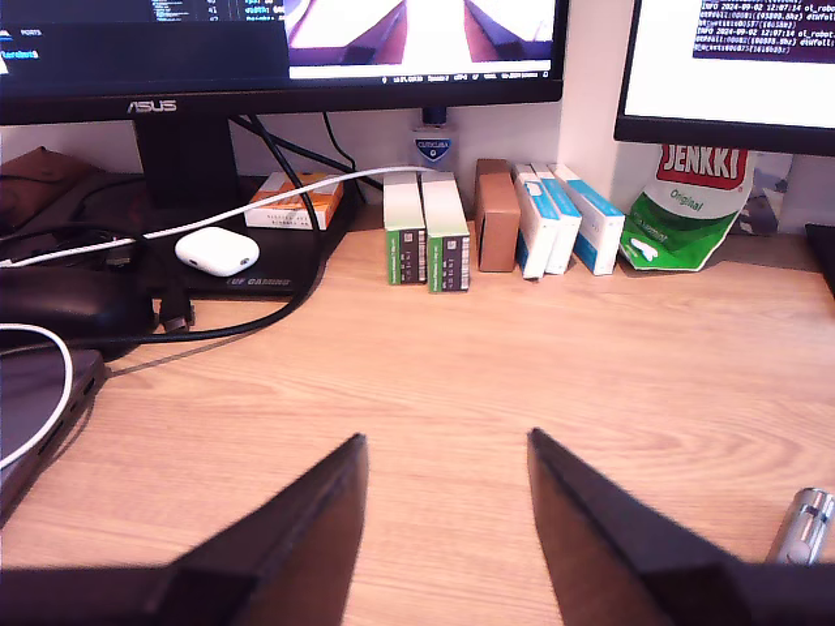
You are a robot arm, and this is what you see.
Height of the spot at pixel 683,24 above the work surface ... 18.5 cm
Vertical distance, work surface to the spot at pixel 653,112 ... 12.7 cm
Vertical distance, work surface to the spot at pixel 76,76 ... 15.6 cm
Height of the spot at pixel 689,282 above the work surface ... 0.0 cm
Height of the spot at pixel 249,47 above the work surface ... 17.0 cm
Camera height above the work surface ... 22.1 cm
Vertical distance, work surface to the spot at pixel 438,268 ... 2.2 cm
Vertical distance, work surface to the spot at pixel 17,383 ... 1.9 cm
